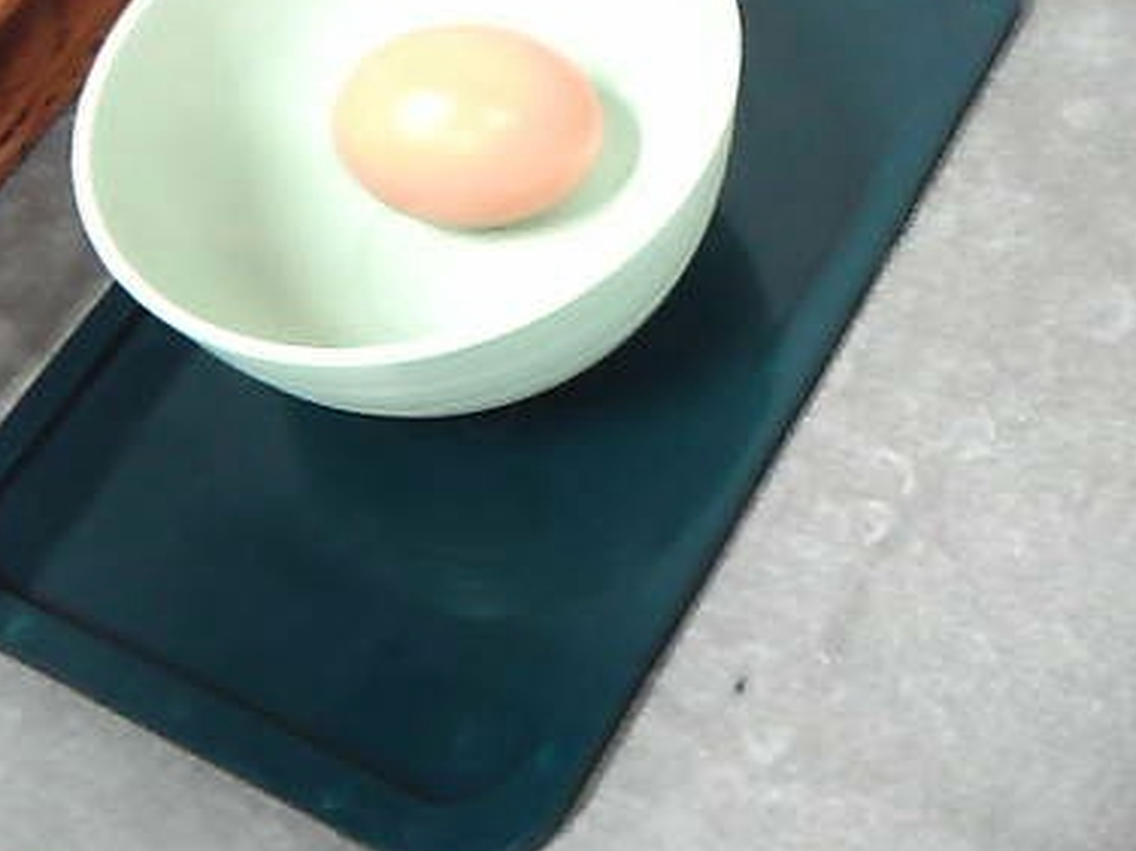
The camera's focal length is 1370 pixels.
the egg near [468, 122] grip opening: 2.3 inches.
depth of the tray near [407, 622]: 11.3 inches.
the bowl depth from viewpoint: 11.6 inches.
